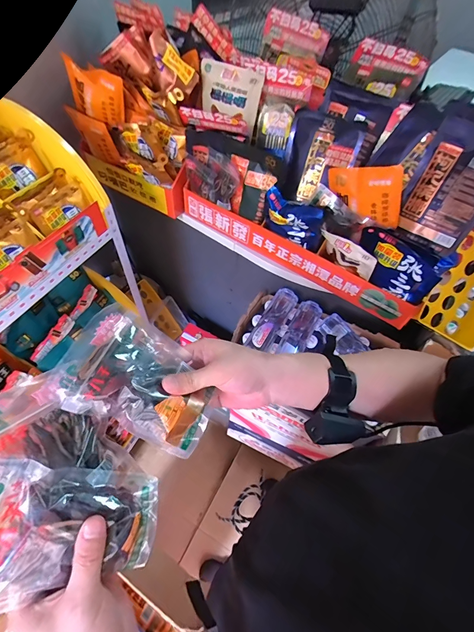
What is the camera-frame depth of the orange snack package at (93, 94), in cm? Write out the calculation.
Edges: (61, 52), (123, 123)
Physical size across the view ≈ 21.8 cm
Apparent size = √((123 - 61)² + (123 - 52)²) = 94 px
Focal length ≈ 310 px
Distance from the camera = focal length · physical size / apparent size = 310 · 21.8 / 94 = 71.9 cm
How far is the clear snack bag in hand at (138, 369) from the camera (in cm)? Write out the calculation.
Edges: (78, 336), (207, 423)
Physical size across the view ≈ 16.6 cm
Apparent size = √((207 - 78)² + (423 - 336)²) = 156 px
Distance from the camera = focal length · physical size / apparent size = 310 · 16.6 / 156 = 33.0 cm
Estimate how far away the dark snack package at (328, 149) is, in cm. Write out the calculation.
Edges: (324, 113), (302, 202)
Physical size across the view ≈ 19.6 cm
Apparent size = √((324 - 302)² + (202 - 113)²) = 92 px
Distance from the camera = focal length · physical size / apparent size = 310 · 19.6 / 92 = 66.0 cm
